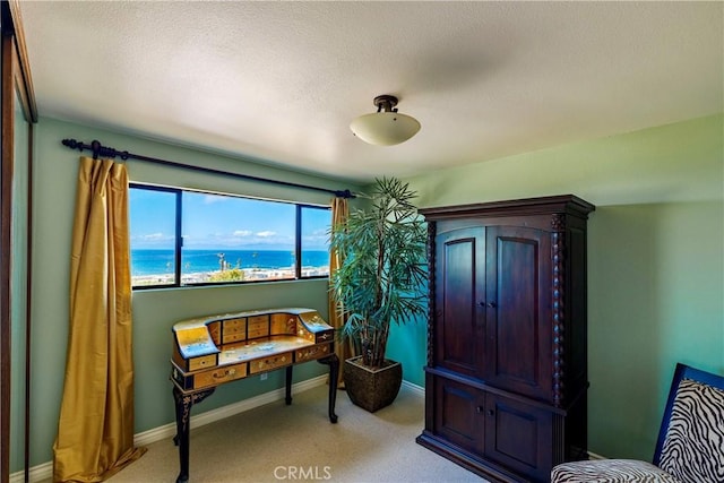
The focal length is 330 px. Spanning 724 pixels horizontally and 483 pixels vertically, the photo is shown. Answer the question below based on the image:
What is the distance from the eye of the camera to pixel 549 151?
8.77 ft

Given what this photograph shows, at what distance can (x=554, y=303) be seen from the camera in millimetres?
2037

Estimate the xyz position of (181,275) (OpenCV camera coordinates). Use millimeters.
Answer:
(-1507, 283, 2775)

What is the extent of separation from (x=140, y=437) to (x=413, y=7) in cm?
322

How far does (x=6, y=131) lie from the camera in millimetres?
1242

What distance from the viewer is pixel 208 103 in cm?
191

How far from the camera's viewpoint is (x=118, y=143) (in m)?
2.40

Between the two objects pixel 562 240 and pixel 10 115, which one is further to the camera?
pixel 562 240

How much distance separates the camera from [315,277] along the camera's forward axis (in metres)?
3.69

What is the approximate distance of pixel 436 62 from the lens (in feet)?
4.86

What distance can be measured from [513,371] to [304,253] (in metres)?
2.30

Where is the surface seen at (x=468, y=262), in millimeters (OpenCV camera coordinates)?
(783, 158, 2436)

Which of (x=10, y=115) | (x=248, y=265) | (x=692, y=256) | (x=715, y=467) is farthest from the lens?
(x=248, y=265)

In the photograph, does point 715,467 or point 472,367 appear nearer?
point 715,467

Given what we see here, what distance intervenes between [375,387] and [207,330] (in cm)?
157

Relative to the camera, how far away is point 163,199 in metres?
2.70

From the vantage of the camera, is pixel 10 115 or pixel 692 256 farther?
pixel 692 256

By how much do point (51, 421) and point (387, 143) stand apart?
2765mm

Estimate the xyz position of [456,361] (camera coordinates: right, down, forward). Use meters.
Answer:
(0.72, 0.91, 2.52)

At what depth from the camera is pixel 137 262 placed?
2564 mm

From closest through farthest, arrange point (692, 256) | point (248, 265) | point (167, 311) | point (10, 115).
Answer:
point (10, 115) < point (692, 256) < point (167, 311) < point (248, 265)

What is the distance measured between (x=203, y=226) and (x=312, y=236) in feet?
3.86

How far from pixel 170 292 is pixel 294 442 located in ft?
5.05
